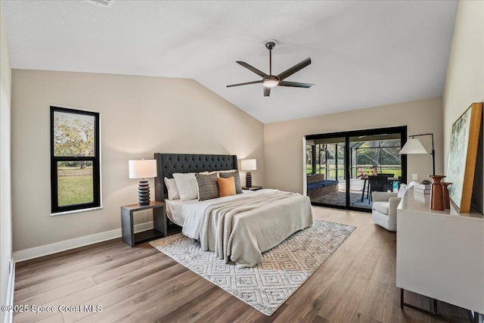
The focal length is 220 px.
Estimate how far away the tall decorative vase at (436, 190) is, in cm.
175.2
